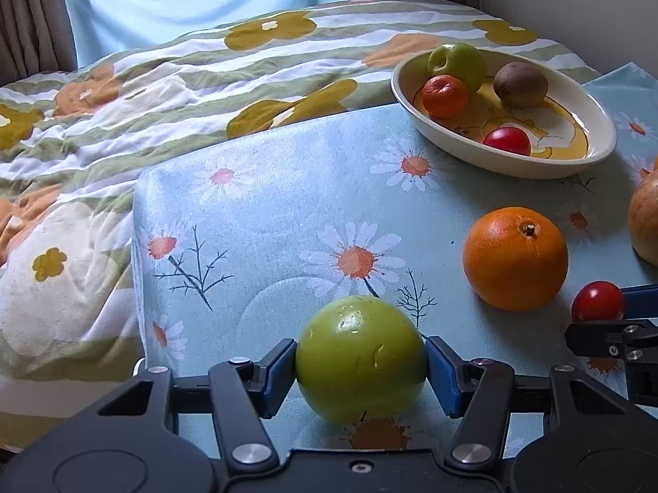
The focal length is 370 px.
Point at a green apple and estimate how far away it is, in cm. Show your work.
Pixel: (361, 358)
Edge pixels: (295, 370), (423, 346)
Size in the image = sqrt((423 - 295)**2 + (370 - 346)**2) = 130 px
Physical size ~ 4.7 cm
Depth = focal length * physical size / size in the image = 370 * 4.7 / 130 = 13.4 cm
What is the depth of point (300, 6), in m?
1.254
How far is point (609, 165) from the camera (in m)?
0.271
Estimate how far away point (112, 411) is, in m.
0.072
